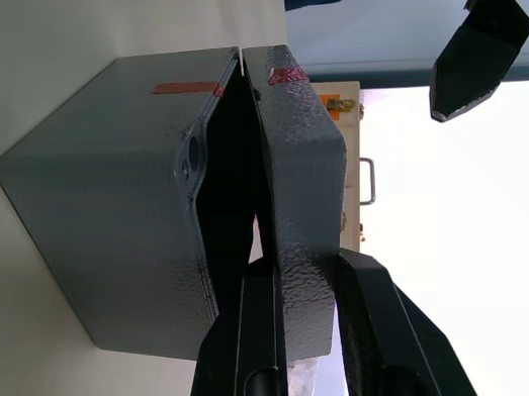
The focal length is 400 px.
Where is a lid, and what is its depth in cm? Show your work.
Position in the image: (299, 192)
Opposite edges: (274, 205), (343, 195)
Apparent span = sqrt((343 - 274)**2 + (205 - 195)**2) = 70 px
Real span ~ 1.5 cm
Depth = focal length * real span / apparent span = 400 * 1.5 / 70 = 8.6 cm
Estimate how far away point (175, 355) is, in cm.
11.5
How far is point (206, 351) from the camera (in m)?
0.067
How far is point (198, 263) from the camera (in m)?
0.090
